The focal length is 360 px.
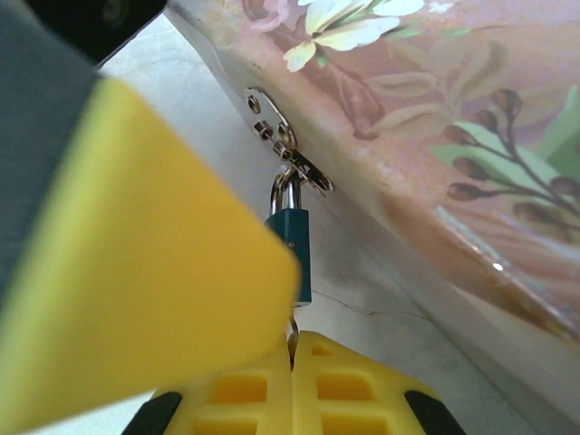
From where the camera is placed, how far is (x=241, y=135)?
0.208 m

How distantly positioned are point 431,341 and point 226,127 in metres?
0.164

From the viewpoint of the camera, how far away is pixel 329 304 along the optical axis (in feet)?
0.449

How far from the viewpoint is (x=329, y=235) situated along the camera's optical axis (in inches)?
5.99

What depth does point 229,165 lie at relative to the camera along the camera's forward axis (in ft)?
0.654

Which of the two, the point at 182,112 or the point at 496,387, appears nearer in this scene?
the point at 496,387

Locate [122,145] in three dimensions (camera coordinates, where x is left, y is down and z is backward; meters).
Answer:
(0.016, -0.007, -0.035)

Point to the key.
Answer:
(293, 329)

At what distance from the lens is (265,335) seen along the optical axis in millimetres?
51

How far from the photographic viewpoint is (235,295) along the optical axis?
0.045 m

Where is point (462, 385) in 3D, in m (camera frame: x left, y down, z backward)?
(-0.054, 0.051, -0.108)

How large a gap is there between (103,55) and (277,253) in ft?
0.349

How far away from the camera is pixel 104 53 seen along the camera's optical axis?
117 millimetres

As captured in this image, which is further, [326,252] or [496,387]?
[326,252]

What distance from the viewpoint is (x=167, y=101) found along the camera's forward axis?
263mm

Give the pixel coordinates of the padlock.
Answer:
[295, 250]

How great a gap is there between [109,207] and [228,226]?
0.014 metres

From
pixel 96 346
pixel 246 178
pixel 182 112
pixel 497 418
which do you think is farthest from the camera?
pixel 182 112
